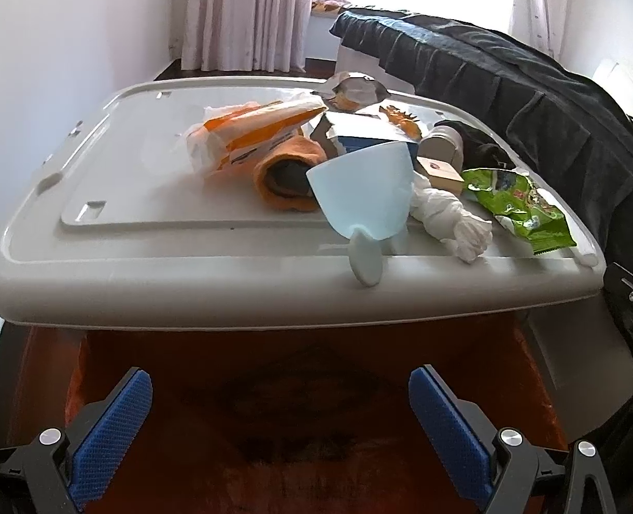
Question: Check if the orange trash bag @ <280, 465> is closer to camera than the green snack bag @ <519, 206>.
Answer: no

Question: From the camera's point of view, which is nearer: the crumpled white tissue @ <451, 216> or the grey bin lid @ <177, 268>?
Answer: The grey bin lid is closer to the camera.

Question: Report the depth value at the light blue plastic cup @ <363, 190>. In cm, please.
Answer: 16.9cm, roughly.

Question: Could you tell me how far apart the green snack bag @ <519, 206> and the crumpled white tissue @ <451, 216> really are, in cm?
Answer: Just about 8.7cm.

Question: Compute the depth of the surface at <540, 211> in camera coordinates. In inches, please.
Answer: Looks like 7.8in.

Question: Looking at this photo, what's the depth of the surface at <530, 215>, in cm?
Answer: Depth: 20.5cm.

